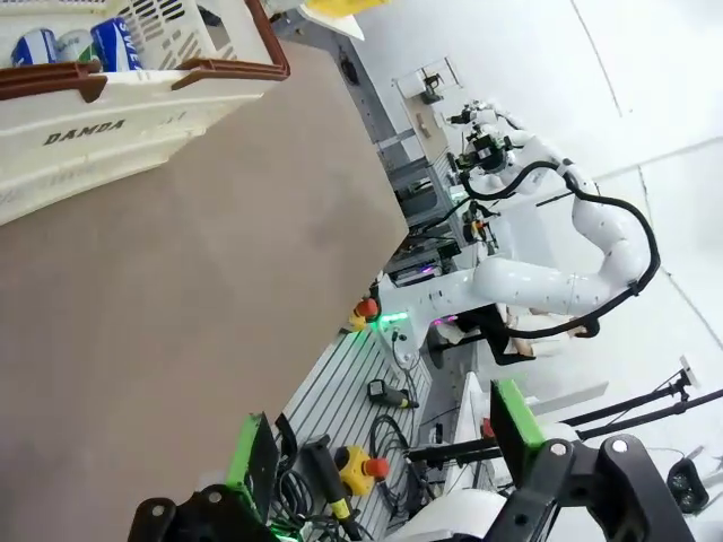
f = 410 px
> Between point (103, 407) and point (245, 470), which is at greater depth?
point (103, 407)
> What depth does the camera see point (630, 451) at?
8.4 cm
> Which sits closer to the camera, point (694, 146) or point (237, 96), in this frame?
point (237, 96)
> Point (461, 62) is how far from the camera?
384.3 cm
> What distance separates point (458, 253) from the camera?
287.9 cm
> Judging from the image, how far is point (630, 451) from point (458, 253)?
286.9 cm
